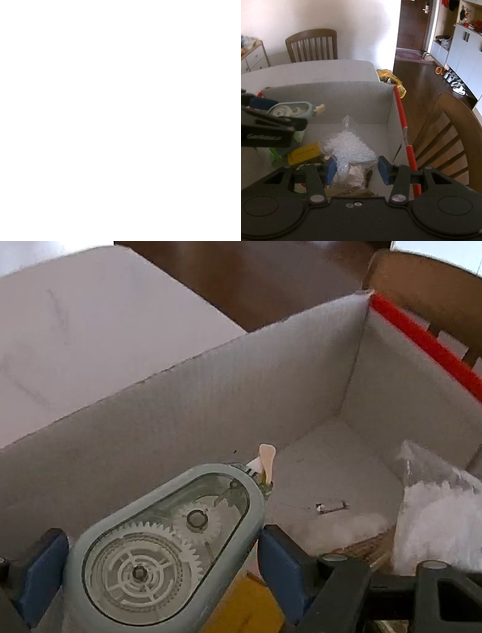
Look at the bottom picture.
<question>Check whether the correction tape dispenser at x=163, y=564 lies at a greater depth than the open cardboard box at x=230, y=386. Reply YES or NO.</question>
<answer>NO.</answer>
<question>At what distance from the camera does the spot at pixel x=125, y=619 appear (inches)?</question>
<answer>5.1 in.</answer>
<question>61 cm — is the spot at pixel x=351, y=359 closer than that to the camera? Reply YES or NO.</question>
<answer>YES.</answer>
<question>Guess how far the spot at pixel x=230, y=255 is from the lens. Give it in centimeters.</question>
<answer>189.0 cm.</answer>
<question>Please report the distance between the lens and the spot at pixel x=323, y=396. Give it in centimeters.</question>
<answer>29.4 cm.</answer>
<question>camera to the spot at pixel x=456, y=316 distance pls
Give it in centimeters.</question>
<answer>44.6 cm.</answer>
